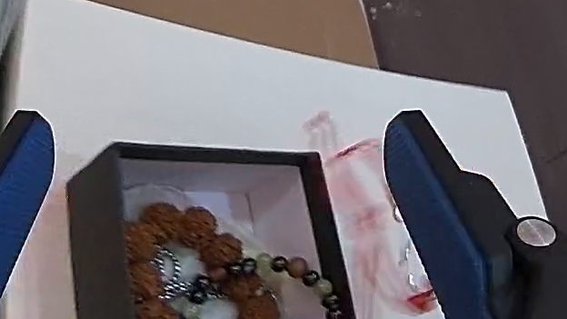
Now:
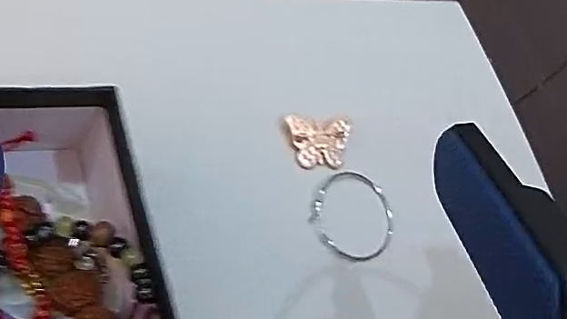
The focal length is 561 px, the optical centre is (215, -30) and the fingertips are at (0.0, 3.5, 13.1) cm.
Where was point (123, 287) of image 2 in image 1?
[303, 309]
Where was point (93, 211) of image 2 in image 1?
[270, 246]
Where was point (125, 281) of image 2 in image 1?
[313, 305]
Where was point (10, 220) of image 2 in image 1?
[217, 253]
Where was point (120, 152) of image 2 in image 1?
[313, 204]
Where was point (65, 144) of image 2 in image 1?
[236, 189]
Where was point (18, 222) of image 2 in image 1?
[224, 255]
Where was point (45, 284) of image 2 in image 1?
[240, 306]
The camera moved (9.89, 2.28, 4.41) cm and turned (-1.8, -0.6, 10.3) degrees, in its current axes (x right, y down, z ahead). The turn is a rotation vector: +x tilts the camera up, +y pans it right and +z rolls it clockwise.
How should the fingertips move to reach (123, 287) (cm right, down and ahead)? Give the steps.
In image 1: (303, 309)
Lens distortion: too large to triangulate
Depth ~ 17.2 cm
Right of the camera ~ -3.2 cm
Down from the camera ~ 11.1 cm
Offset = (right, down, depth) - fingertips = (-3.2, 11.1, 17.2) - (0.0, 3.5, 13.1) = (-3.2, 7.6, 4.1) cm
Between the fingers? no
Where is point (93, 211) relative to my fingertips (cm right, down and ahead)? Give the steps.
In image 1: (270, 246)
Lens distortion: too large to triangulate
Depth ~ 21.0 cm
Right of the camera ~ -5.0 cm
Down from the camera ~ 9.8 cm
Offset = (right, down, depth) - fingertips = (-5.0, 9.8, 21.0) - (0.0, 3.5, 13.1) = (-5.0, 6.3, 7.9) cm
Between the fingers? no
